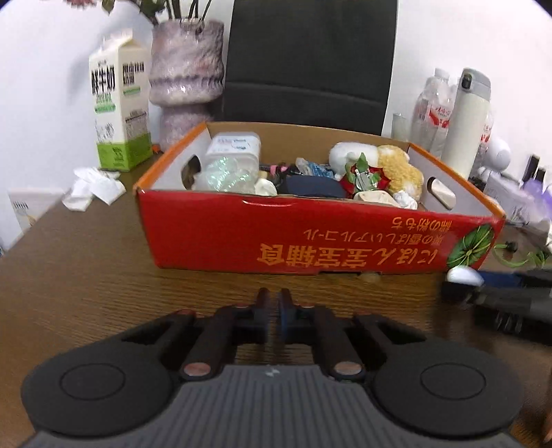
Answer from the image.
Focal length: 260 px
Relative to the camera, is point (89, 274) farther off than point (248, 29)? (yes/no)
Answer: No
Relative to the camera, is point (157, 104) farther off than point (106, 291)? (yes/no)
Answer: Yes
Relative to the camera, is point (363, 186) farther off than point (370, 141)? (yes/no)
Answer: No
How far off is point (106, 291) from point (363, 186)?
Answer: 0.281 meters
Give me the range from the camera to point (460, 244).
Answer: 0.186 meters
